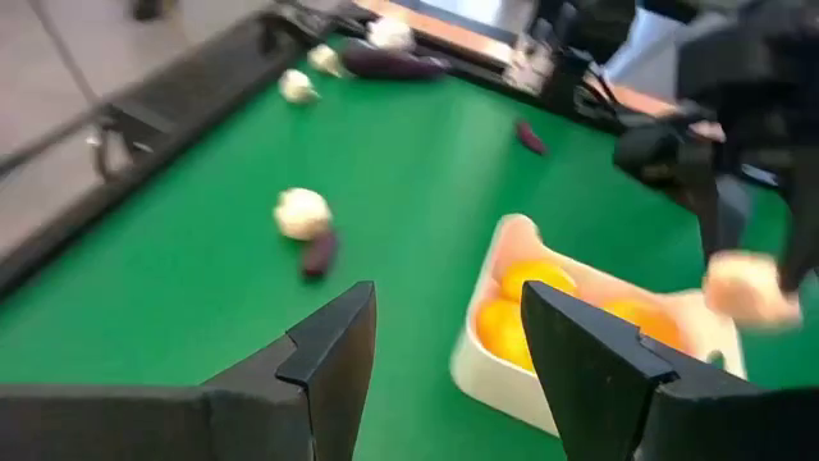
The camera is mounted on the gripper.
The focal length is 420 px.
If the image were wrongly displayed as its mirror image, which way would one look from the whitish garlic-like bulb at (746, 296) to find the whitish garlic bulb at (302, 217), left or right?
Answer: Right
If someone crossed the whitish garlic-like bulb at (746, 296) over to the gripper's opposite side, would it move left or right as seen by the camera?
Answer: Left
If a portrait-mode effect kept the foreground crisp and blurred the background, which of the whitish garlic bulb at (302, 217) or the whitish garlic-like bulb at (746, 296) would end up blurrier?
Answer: The whitish garlic bulb
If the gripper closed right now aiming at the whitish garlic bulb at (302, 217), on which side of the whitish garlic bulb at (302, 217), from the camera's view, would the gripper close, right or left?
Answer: Right
